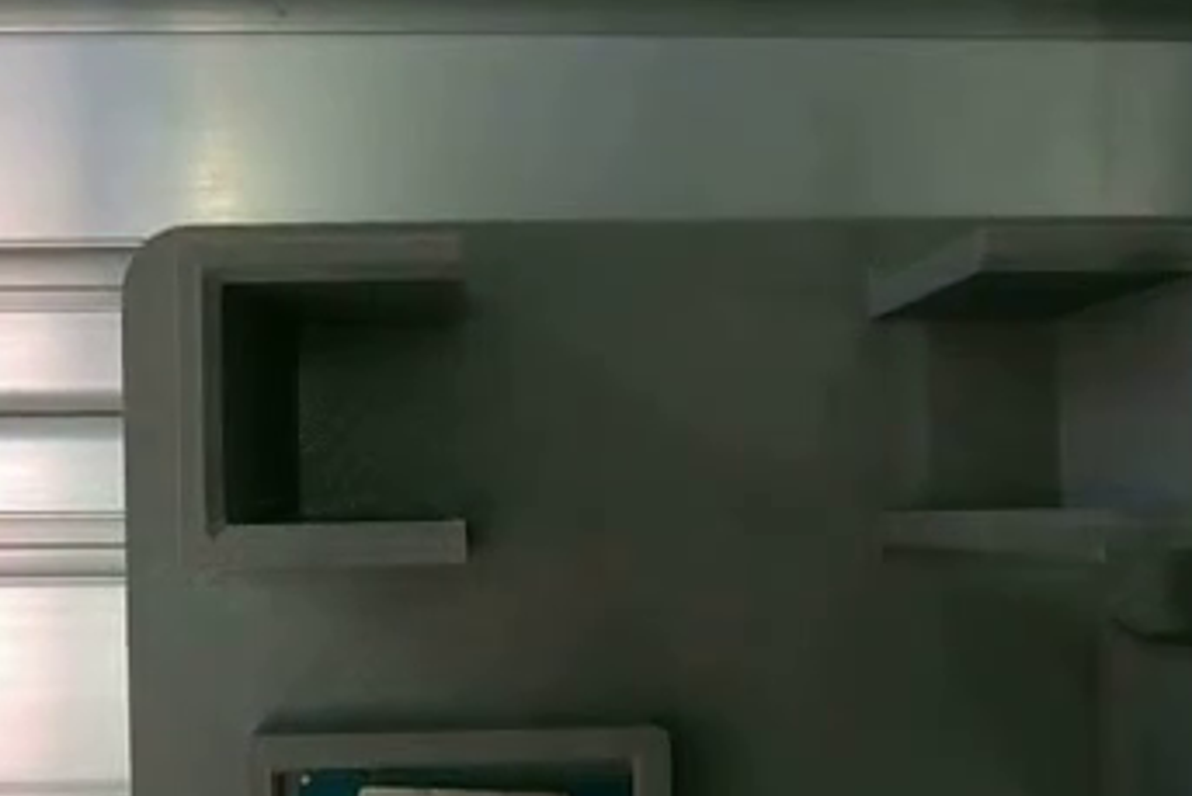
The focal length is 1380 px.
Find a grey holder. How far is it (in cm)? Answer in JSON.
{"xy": [1072, 359], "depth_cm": 19.4}
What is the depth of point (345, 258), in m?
0.162
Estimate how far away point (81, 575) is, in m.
0.203
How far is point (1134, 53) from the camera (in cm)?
20.6
